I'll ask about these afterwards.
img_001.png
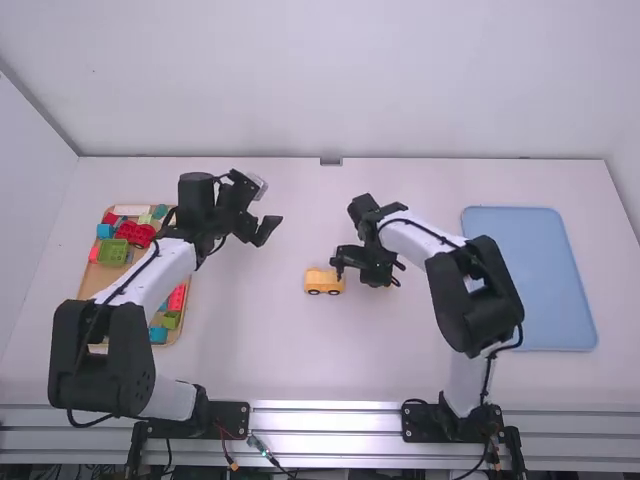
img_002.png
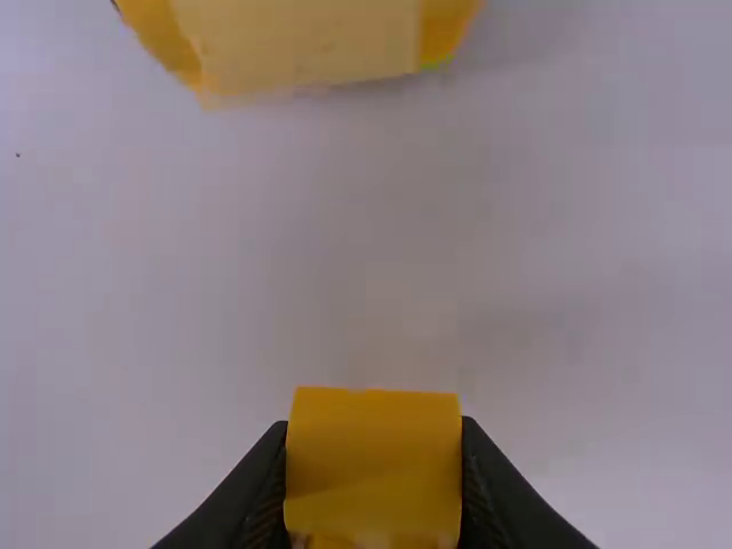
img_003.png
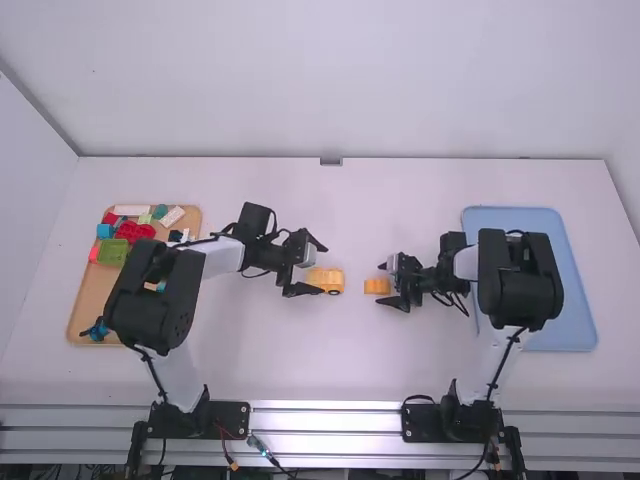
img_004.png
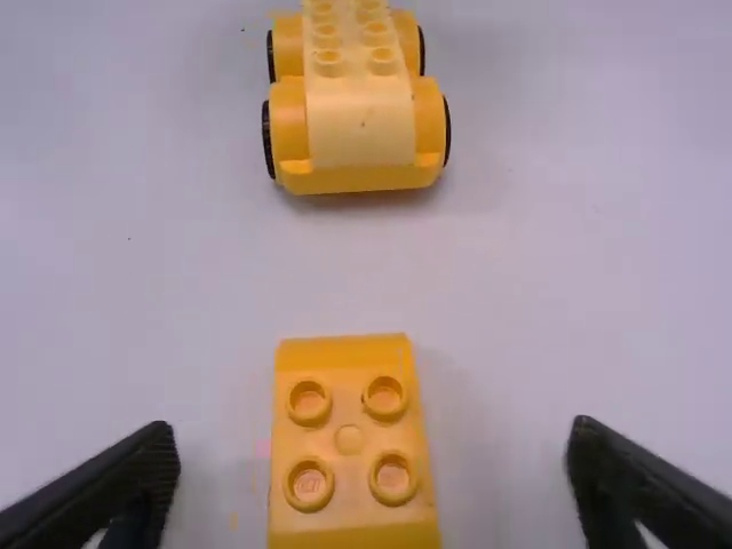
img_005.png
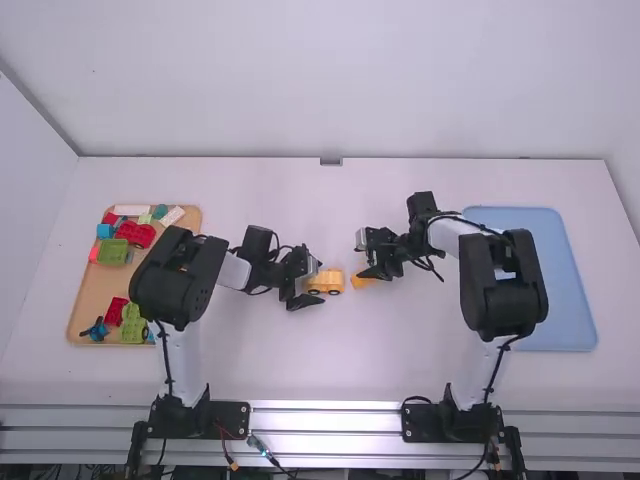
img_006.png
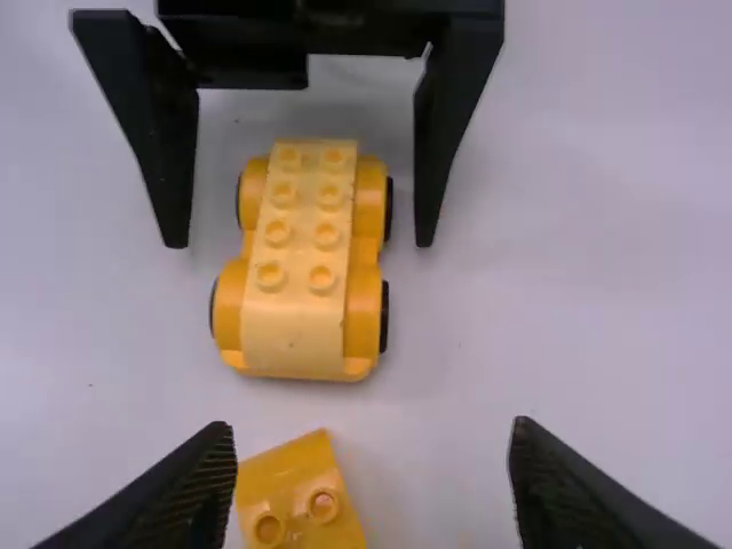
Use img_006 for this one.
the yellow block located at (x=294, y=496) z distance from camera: 0.128 metres
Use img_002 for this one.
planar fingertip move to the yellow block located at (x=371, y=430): 0.000 metres right, 0.012 metres up
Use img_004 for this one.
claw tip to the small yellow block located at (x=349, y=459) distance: 0.010 metres
